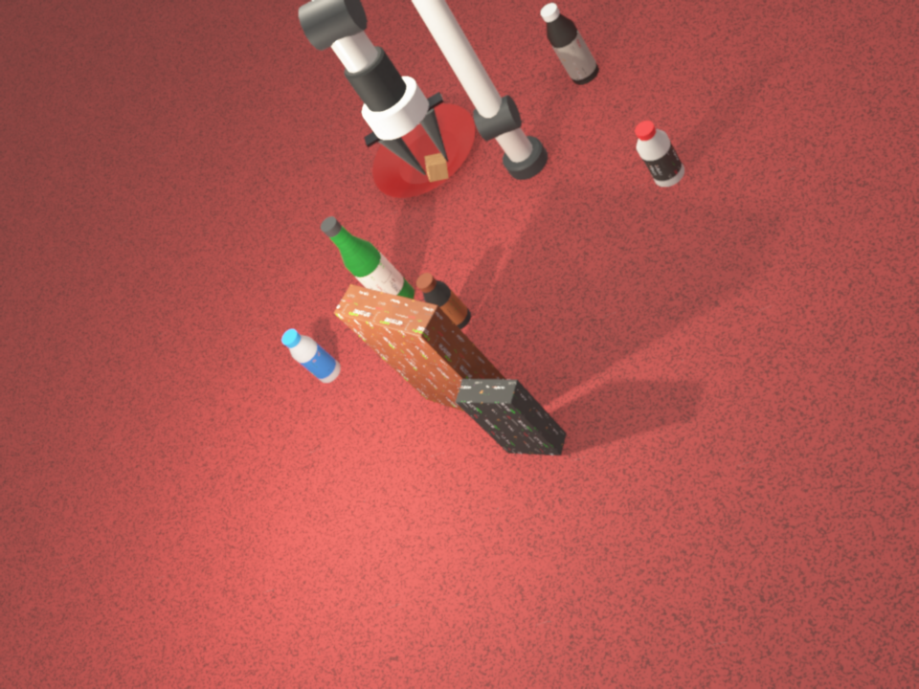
> Which sits closer to the camera, the cube at [436, 166] or the bottle at [367, 261], in this frame?
cube
> Who is nearer to the camera, the surface at [298, 255] or the surface at [508, 443]?
surface at [508, 443]
> How far is the surface at [811, 507] from me, looking through this camera, in meters?
1.45
> Are the camera and the surface at [560, 32] more than 3 m apart? (yes/no)
No.
> Roughly how far is the surface at [468, 75] from the cube at [436, 166] in the actual scene, in meters?
0.35
> farther from camera: the surface at [468, 75] or the surface at [884, 414]?
surface at [468, 75]
> Camera-to-surface at [502, 45] range, in meters?
2.24
